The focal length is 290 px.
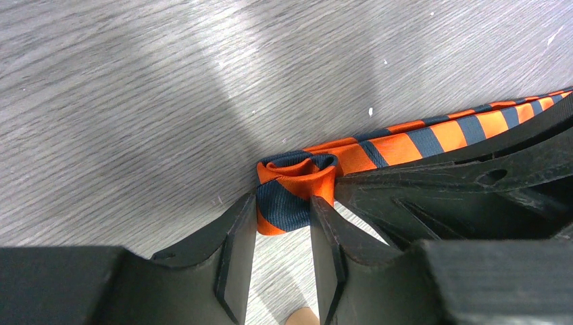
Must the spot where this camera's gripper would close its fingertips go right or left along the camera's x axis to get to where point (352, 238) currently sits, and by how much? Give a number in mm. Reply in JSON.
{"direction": "right", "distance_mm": 23}

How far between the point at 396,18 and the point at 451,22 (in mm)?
53

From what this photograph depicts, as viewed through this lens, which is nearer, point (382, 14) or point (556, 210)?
point (556, 210)

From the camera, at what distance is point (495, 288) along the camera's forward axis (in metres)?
0.03

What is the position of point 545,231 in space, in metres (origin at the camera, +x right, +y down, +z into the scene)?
(0.087, 0.023, 0.097)

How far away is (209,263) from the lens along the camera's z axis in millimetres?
61

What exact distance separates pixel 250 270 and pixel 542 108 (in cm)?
32.1

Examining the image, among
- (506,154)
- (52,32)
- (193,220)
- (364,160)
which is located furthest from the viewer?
(364,160)

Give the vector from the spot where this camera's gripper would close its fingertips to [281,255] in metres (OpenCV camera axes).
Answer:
(0.000, 0.038, 0.029)

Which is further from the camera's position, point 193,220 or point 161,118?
point 193,220

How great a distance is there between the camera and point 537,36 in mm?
253

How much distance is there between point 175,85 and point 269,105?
1.71 inches

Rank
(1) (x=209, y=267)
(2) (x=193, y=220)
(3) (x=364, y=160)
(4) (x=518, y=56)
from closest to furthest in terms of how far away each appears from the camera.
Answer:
1. (1) (x=209, y=267)
2. (2) (x=193, y=220)
3. (3) (x=364, y=160)
4. (4) (x=518, y=56)

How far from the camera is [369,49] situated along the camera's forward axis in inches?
6.29

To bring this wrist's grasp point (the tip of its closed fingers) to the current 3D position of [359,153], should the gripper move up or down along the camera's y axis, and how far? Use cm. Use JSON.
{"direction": "up", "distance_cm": 2.4}

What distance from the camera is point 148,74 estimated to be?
0.356ft

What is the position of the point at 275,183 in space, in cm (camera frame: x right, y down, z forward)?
(-0.5, 1.0, 13.8)

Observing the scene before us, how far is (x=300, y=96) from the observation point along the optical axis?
147 mm

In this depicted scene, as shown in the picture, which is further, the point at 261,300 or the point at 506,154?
the point at 261,300

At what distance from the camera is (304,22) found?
5.30 inches

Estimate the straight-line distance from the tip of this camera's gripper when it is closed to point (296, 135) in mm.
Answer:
34

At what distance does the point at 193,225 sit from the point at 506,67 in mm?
274

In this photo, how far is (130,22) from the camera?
10.0 cm

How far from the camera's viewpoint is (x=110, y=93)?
0.342 feet

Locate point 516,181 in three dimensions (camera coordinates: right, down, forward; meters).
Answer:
(0.075, 0.006, 0.094)

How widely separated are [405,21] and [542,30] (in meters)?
0.18

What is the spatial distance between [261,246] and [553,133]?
0.14 metres
